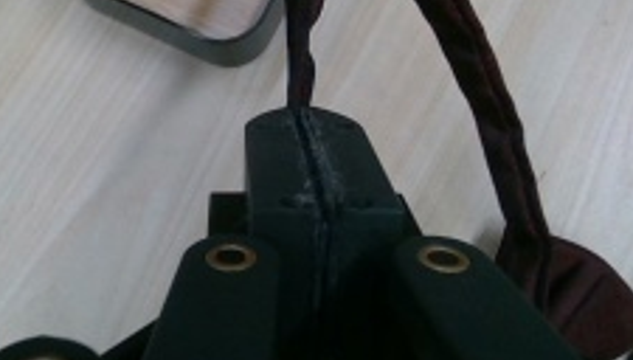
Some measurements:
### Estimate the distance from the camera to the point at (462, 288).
Around 72 millimetres.

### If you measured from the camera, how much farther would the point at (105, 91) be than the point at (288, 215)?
About 177 millimetres further away.

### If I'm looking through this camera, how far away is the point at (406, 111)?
Maybe 260 millimetres.

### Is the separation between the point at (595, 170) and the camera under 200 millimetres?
No

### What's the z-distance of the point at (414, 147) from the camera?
Maybe 258 millimetres.

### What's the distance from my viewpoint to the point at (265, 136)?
114 millimetres from the camera.

